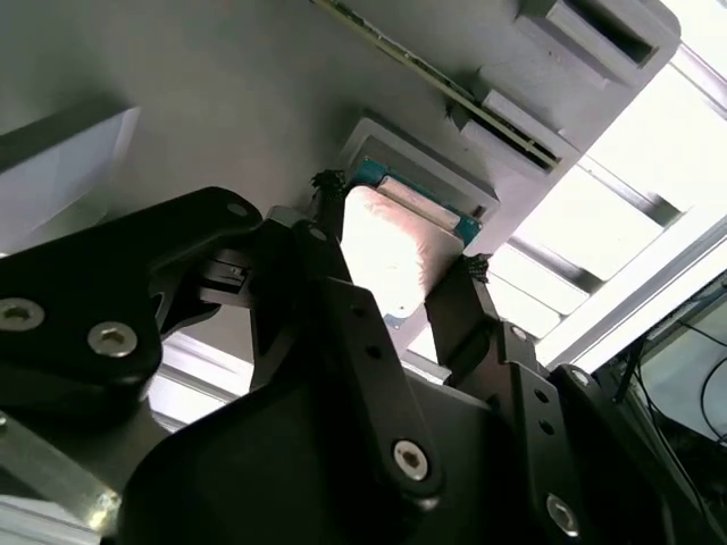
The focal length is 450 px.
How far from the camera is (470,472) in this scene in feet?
0.24

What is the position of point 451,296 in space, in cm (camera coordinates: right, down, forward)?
(2.9, 0.8, 14.4)

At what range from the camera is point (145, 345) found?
66 millimetres

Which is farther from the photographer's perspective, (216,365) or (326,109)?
(216,365)

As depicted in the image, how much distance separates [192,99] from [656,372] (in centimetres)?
134.0

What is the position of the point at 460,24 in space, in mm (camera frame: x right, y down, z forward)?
(31, -76, 139)

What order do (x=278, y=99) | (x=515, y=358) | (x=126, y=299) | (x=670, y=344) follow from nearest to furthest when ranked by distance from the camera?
(x=126, y=299), (x=515, y=358), (x=278, y=99), (x=670, y=344)

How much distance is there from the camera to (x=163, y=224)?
0.297 ft

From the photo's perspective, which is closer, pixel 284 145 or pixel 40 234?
pixel 284 145

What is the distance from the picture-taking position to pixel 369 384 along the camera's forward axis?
0.07 meters

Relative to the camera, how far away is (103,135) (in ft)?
0.48

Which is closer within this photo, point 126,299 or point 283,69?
point 126,299

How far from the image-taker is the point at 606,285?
0.649 feet

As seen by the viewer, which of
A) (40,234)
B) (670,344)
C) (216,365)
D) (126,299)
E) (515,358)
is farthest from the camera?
(670,344)

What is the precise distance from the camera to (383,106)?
15.3 centimetres

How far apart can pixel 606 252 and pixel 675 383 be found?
1.27 m

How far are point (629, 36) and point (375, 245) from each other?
3.57 inches

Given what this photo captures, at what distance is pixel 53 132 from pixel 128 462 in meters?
0.11

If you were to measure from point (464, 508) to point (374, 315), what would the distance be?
0.04 meters

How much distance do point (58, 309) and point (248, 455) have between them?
0.113 ft

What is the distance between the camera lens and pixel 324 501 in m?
0.06

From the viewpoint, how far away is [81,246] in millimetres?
76

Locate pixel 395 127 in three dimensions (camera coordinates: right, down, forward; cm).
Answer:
(1.2, -4.9, 15.6)
